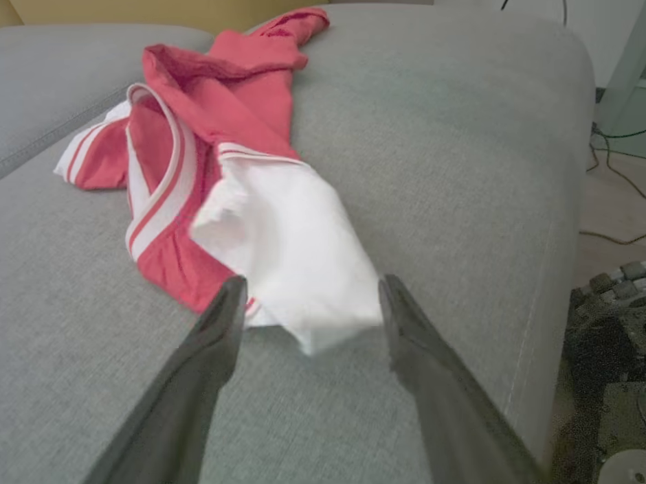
what is distance of pixel (45, 390) to the camera
In centimeters, please. Round it. Approx. 15 centimeters.
Determine whether pixel (71, 249) or pixel (515, 130) is closer to the camera. Pixel (71, 249).
Which object, pixel (328, 178) or pixel (317, 60), has more distance to the camera? Pixel (317, 60).
Given 9.7 centimeters, is pixel (76, 283) nearer the camera than that? Write 1 for yes and 0 for no. 0
Depth reading at pixel (273, 428)? In centimeters, please. Round it. Approx. 13 centimeters.
What is the direct line distance between pixel (45, 390) and pixel (515, 130)? In centimeters, please. Round it. Approx. 32 centimeters.
